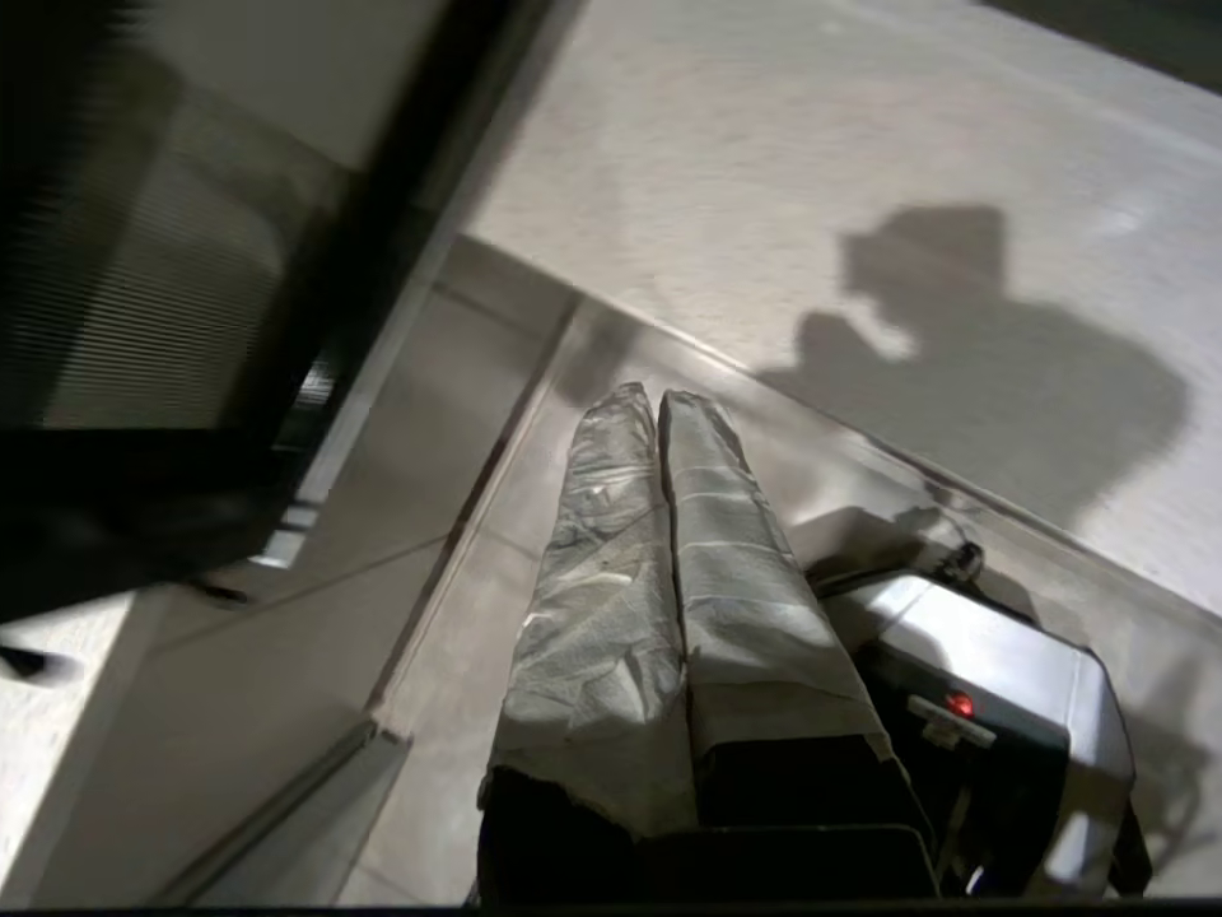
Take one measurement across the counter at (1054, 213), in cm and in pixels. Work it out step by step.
Real span ≈ 19.4 cm
Endpoints: (929, 458), (1130, 65)
Span in pixels = √((1130 − 929)² + (458 − 65)²) = 441 px
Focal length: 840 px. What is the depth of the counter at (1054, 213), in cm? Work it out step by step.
Distance = focal length × real span / span in pixels = 840 × 19.4 / 441 = 37.0 cm
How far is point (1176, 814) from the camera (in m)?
1.108
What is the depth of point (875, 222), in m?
0.390
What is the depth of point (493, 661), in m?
1.260
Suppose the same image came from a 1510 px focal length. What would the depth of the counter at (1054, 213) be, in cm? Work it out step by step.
Distance = focal length × real span / span in pixels = 1510 × 19.4 / 441 = 66.4 cm
